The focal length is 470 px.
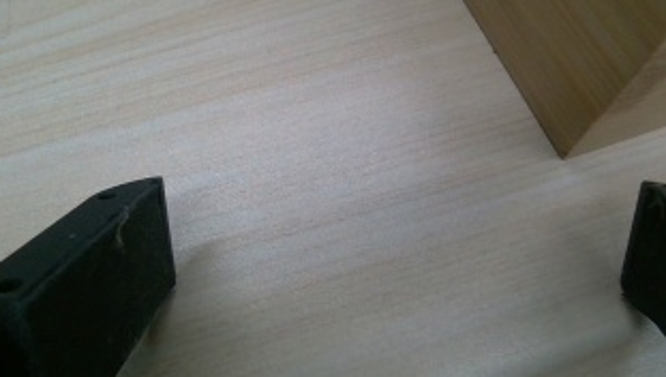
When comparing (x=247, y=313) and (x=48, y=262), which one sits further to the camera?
(x=247, y=313)

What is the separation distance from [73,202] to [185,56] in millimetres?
45

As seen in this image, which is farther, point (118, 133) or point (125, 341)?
point (118, 133)

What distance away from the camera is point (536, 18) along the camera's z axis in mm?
97

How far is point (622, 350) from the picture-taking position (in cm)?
8.6

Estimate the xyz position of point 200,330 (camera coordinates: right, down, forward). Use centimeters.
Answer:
(-2.6, 2.8, 9.3)

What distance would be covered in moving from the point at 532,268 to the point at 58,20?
138mm

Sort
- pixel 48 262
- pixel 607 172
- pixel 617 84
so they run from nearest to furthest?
pixel 48 262 → pixel 617 84 → pixel 607 172

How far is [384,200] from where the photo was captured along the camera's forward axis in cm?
10.2

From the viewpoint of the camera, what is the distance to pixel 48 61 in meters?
0.124

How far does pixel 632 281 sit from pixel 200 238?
88 millimetres

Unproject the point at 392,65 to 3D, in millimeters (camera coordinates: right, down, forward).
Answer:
(15, -32, 118)

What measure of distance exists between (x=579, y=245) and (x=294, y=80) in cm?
7.6

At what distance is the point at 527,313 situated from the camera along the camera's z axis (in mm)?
90

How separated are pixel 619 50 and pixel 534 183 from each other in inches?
1.33

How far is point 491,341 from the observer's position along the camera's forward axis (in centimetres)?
8.9

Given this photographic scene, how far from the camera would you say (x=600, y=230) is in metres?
0.096

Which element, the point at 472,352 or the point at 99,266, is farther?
the point at 472,352

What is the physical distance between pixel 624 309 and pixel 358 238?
5.5 cm

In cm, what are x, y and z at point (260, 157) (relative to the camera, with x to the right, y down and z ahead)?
(-1.7, -0.7, 10.9)

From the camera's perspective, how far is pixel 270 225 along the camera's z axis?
0.332 feet

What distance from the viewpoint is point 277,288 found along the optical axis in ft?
0.313

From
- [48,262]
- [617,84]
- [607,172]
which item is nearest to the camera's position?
[48,262]
